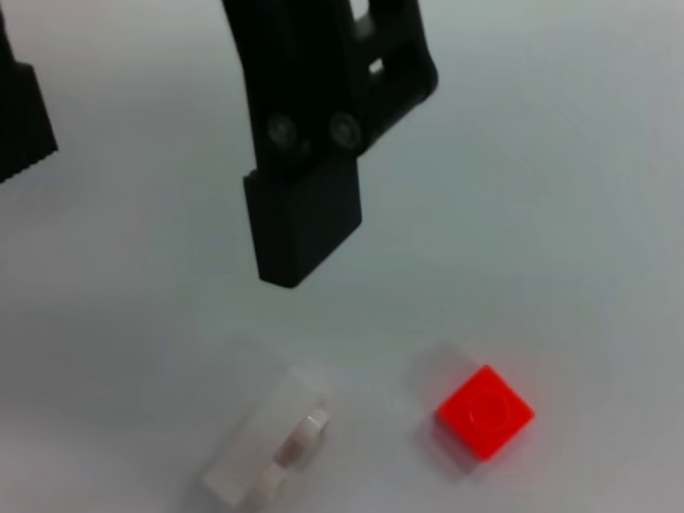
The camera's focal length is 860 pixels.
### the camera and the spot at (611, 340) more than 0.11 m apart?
yes

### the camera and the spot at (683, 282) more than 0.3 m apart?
no

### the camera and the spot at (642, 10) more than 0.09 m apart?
yes

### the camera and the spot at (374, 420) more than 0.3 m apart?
no

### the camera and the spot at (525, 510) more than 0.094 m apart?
yes

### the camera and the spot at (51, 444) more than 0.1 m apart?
yes

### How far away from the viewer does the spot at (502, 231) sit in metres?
From the viewpoint of this photo, the spot at (502, 231) is 0.209 m away.

